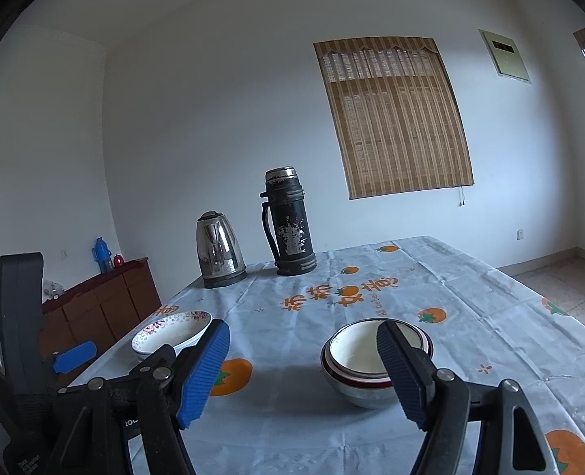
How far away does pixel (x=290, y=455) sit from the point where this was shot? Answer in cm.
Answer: Approximately 17.9 centimeters
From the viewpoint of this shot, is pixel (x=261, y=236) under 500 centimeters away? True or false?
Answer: True
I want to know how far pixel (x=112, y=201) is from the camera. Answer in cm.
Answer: Approximately 237.0 centimeters
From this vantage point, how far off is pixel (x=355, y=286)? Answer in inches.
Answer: Approximately 23.1 inches
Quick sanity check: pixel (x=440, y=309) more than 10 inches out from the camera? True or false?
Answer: True
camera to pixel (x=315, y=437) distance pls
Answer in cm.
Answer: Approximately 19.8 centimeters
